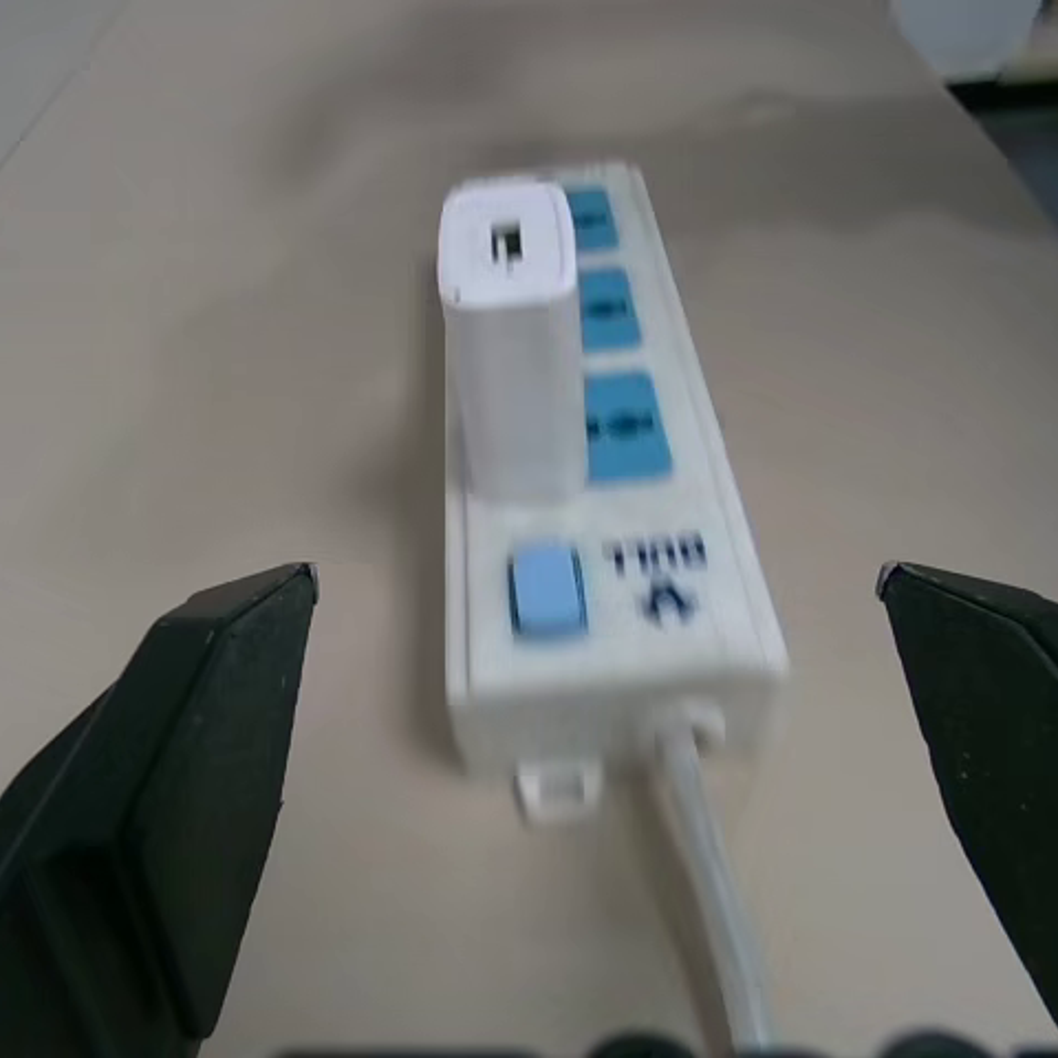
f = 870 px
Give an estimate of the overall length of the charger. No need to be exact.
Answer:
About 56mm.
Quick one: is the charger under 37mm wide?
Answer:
Yes.
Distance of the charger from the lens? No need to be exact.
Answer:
About 134mm.
